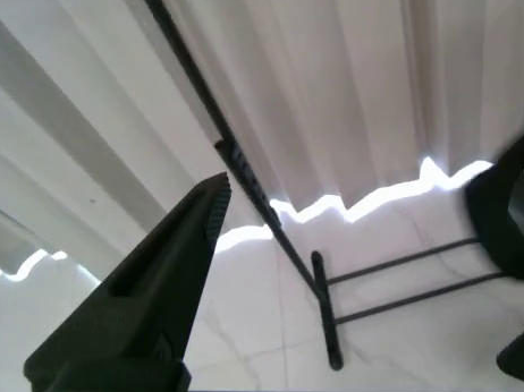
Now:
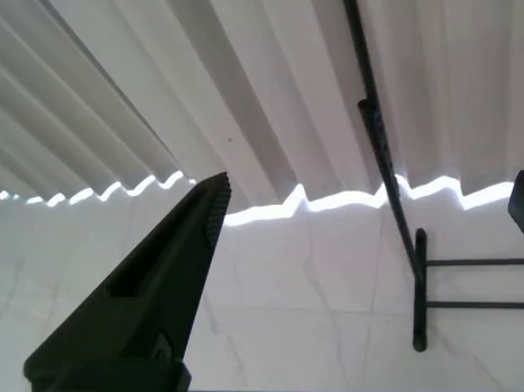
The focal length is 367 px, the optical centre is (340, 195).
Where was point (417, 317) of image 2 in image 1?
[329, 337]
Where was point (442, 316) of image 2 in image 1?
[352, 329]
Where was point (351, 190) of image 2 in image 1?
[239, 227]
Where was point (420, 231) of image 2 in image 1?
[315, 254]
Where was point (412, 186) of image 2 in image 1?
[298, 210]
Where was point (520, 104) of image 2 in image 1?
[374, 119]
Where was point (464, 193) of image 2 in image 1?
[347, 207]
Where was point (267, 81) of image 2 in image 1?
[121, 135]
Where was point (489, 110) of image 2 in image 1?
[349, 128]
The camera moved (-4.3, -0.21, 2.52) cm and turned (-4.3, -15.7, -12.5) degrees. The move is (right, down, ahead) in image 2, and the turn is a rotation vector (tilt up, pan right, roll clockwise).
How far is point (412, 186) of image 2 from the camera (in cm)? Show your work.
Match in image 1: (298, 210)
Lens distortion: small
Without the rotation = (298, 210) rotated by (4.3, 15.7, 12.5) degrees = (399, 184)
Parallax in x = 399 - 412 = -13 px
Pixels from centre = 399 - 340 = 59 px
Depth = (focal length · move right - pixels from centre · move ahead) / parallax = (367 · (-4.3) - 59 · 2.52) / (-13) = (-1578.1 - 148.68) / (-13) = -1726.78 / (-13) = 132.8 cm
